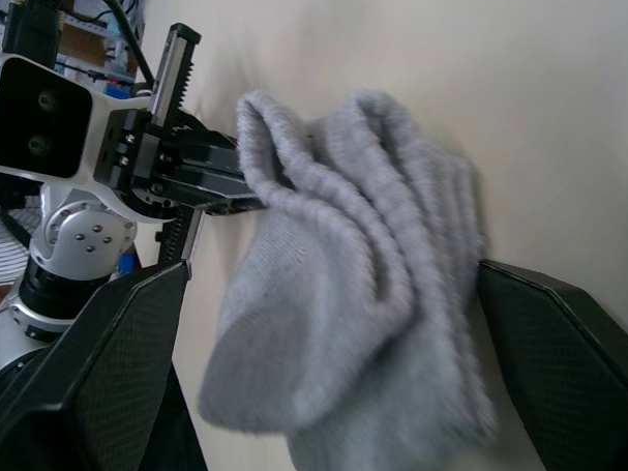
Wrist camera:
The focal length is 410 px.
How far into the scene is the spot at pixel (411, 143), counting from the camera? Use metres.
0.097 m

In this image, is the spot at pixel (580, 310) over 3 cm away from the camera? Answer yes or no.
Yes

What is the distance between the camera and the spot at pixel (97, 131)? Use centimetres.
18.0 cm

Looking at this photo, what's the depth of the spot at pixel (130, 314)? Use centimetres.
6.9 cm

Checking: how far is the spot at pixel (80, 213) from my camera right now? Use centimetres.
25.5 cm

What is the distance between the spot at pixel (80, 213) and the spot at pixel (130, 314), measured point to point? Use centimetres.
22.1 cm

